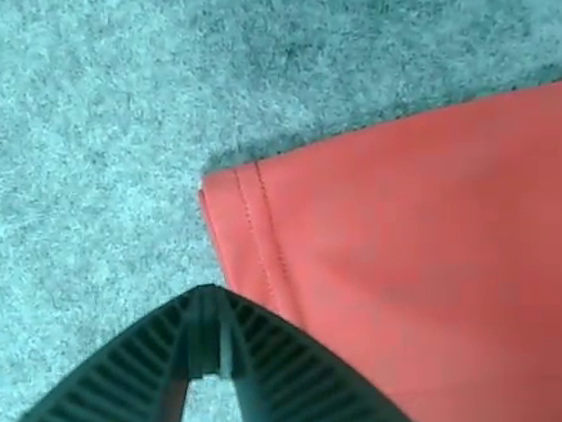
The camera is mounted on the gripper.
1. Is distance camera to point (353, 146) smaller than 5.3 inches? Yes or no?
No.
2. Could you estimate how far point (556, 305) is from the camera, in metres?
0.201 metres.
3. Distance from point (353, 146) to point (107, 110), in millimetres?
79 millimetres.
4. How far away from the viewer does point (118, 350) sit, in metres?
0.104 metres.
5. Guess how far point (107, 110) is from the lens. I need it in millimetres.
182 millimetres.
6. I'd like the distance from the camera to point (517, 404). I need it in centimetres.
21.2 centimetres.
